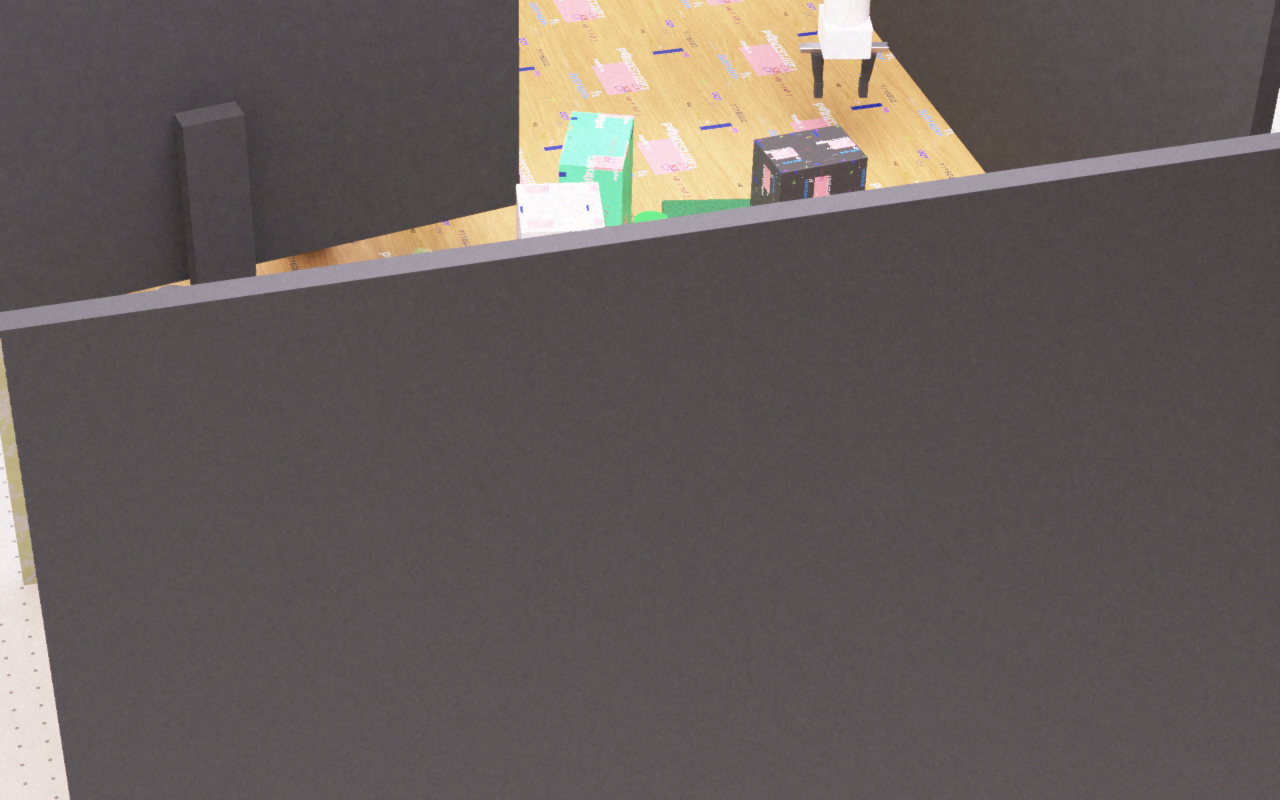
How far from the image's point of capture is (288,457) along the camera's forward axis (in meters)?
1.626

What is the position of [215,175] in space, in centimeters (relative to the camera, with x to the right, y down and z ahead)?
(-37.0, -19.6, 221.9)

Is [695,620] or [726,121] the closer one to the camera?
[695,620]

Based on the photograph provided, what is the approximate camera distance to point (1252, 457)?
1.886m

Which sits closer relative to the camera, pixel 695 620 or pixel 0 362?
pixel 695 620

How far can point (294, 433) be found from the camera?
1.617 m

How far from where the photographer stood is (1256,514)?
192.3cm

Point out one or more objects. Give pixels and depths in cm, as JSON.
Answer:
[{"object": "monitor", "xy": [241, 133], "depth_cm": 220.7}]

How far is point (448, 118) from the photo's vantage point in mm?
2326

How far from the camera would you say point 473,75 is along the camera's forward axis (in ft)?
7.587

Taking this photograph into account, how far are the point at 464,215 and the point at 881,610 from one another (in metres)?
0.711

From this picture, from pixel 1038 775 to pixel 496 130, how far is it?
78.3 centimetres

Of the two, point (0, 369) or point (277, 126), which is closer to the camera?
point (277, 126)

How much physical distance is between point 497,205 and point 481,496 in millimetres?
756

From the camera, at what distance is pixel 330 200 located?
2319mm

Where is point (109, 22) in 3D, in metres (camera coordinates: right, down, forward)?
(-0.442, -0.315, 2.124)

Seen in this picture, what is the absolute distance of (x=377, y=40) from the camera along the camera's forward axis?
2.247 meters

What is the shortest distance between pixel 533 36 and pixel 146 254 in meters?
0.776
